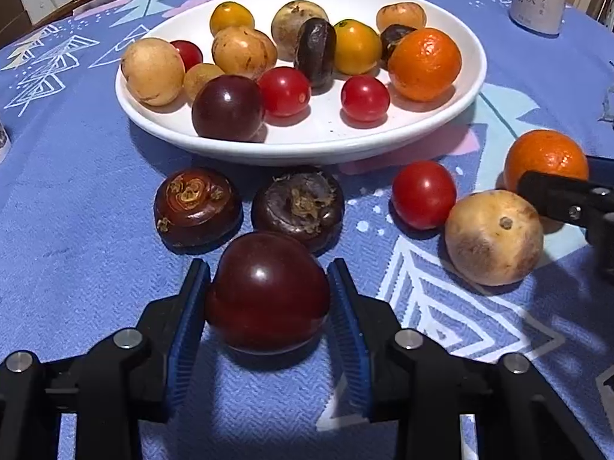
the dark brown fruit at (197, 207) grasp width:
4.1 centimetres.
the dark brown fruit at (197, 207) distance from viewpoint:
16.1 centimetres.
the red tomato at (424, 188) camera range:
14.8 centimetres.
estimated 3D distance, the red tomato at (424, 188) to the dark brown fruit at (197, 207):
9.9 centimetres.
